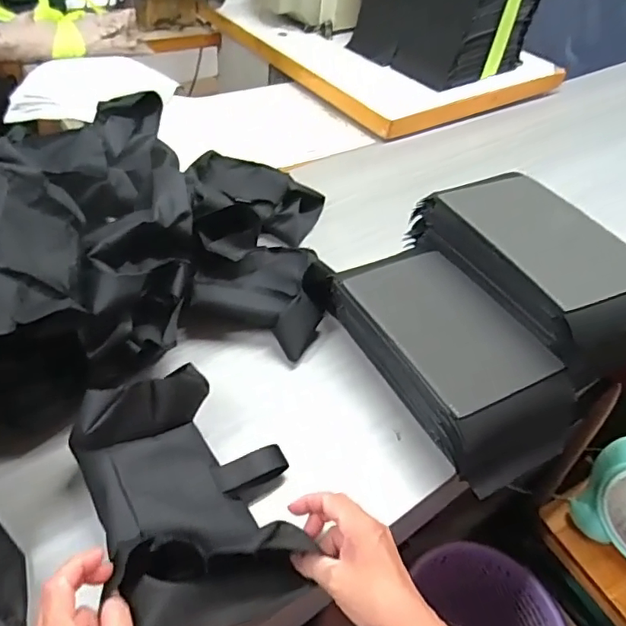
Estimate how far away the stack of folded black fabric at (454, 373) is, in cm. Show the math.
Edges: (385, 259), (544, 462)
Real size: about 30.9 cm
Size in pixels = sqrt((544 - 385)^2 + (462 - 259)^2) = 258 px
Focal length: about 530 px
Depth = focal length * real size / size in pixels = 530 * 30.9 / 258 = 63.5 cm
